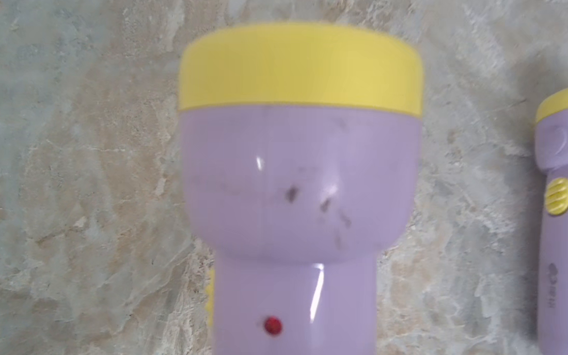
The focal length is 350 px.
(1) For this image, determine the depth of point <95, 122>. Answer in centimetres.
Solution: approx. 22.7cm
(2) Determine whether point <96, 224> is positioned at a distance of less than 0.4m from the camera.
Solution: yes
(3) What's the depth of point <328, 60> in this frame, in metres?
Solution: approx. 0.063m
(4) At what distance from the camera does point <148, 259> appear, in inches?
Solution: approx. 7.9in
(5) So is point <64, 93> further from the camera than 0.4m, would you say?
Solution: no
